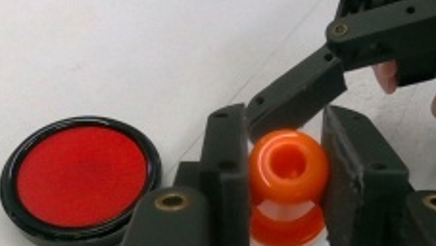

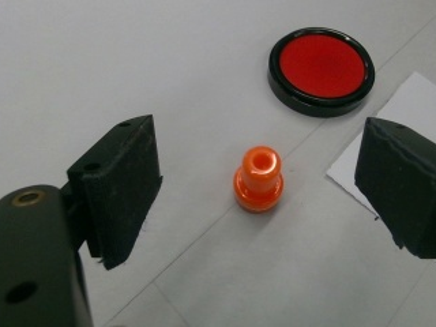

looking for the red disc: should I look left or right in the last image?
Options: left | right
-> right
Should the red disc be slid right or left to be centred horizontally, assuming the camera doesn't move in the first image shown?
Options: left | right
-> right
